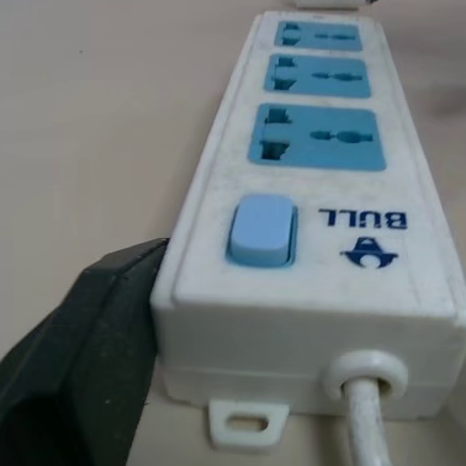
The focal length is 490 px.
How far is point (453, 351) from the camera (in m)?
0.09
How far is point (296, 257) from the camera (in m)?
0.10
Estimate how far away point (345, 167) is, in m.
0.12
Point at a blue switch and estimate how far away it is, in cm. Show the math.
Pixel: (263, 224)
Edges: (232, 228), (293, 232)
Size in the image = √((293 − 232)² + (232 − 228)²) = 61 px
Physical size ≈ 1.2 cm
Distance = focal length × physical size / size in the image = 490 × 1.2 / 61 = 9.6 cm
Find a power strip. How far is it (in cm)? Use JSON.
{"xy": [310, 276], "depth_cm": 9.1}
